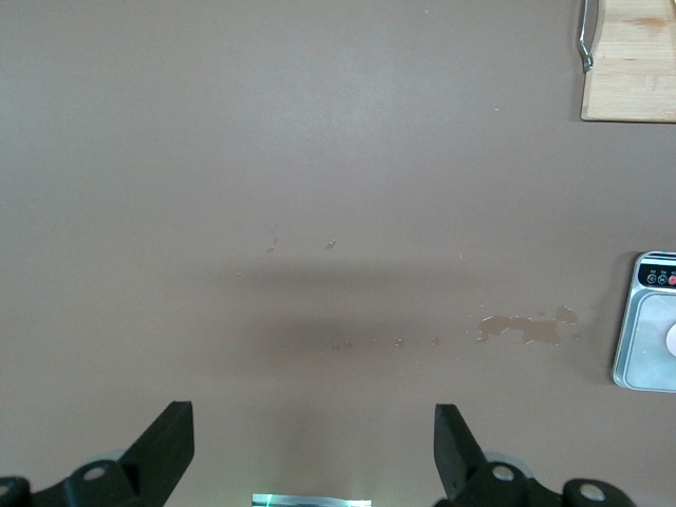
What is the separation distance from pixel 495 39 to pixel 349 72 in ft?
0.633

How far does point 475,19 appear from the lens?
0.518m

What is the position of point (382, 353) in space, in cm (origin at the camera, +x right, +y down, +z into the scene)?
(6.2, 14.3, 61.5)

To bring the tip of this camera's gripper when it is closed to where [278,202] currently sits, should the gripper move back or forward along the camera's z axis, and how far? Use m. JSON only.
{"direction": "forward", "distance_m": 0.408}

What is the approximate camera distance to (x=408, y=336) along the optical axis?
0.608m

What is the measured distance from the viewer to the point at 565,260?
0.579 m

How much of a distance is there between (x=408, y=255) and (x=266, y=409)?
32.5 cm

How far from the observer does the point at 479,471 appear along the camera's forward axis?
0.358 feet

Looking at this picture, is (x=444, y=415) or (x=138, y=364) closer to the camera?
(x=444, y=415)

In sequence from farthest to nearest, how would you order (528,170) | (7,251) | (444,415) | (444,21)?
1. (7,251)
2. (528,170)
3. (444,21)
4. (444,415)

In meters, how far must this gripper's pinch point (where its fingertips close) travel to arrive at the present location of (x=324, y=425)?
0.517

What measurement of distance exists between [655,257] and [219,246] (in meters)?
0.604

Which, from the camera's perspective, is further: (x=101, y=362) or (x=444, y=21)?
(x=101, y=362)

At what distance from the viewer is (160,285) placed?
0.601m

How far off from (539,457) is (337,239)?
1.553 ft

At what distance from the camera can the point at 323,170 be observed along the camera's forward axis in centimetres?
56.1

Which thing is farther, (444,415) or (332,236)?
(332,236)

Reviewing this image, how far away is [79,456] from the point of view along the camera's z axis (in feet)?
2.177

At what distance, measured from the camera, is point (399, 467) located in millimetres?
653

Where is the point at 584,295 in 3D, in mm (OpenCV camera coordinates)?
(352, 54, 588)

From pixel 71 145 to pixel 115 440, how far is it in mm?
462

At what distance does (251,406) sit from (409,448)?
0.844 feet

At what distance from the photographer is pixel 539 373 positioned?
0.615 m

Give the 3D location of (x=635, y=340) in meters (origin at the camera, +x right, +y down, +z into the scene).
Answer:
(0.409, 0.115, 0.565)

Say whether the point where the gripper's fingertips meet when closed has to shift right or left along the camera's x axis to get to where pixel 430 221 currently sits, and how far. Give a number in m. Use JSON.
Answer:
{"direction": "right", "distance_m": 0.135}

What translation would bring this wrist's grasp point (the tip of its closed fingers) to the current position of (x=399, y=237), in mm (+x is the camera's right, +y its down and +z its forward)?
(93, -92, 414)

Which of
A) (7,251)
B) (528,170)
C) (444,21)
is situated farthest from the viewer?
(7,251)
